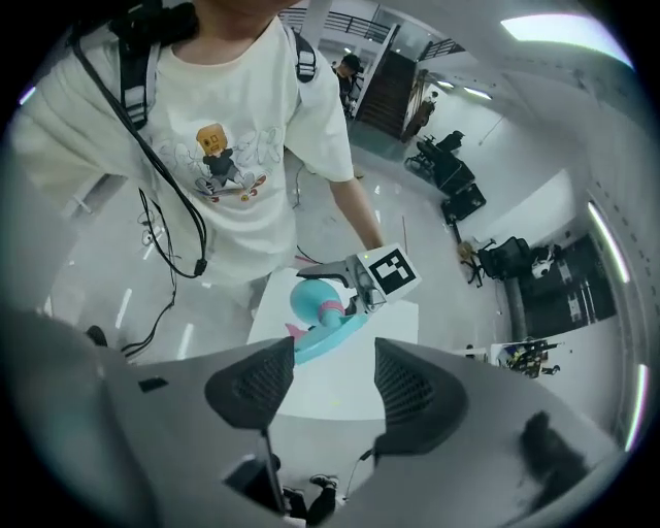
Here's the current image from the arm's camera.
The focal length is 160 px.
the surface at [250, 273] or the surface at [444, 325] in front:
The surface at [250, 273].
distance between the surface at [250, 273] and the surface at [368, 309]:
15.7 inches.
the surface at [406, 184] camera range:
112.6 inches.
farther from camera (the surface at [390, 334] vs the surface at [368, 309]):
The surface at [390, 334].
